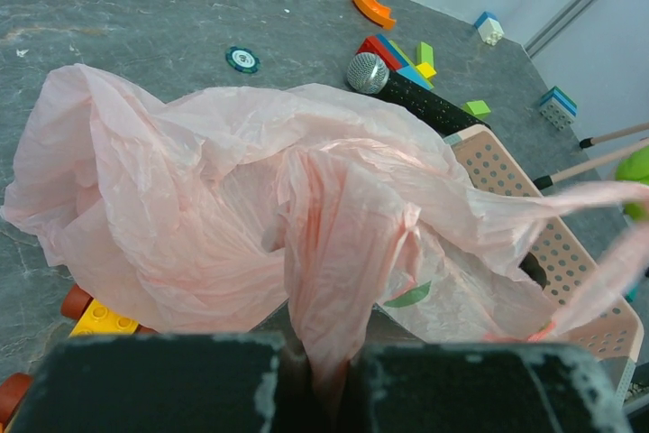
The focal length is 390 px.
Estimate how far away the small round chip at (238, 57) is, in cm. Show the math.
Real size ≈ 3.9 cm
Endpoints: (226, 51), (258, 67)
Apparent size = √((258 - 226)² + (67 - 51)²) = 36 px
Depth = focal length · real size / apparent size = 390 · 3.9 / 36 = 42.2 cm
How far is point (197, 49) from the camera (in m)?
0.43
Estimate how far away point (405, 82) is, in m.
0.52
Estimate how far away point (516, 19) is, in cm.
86.0
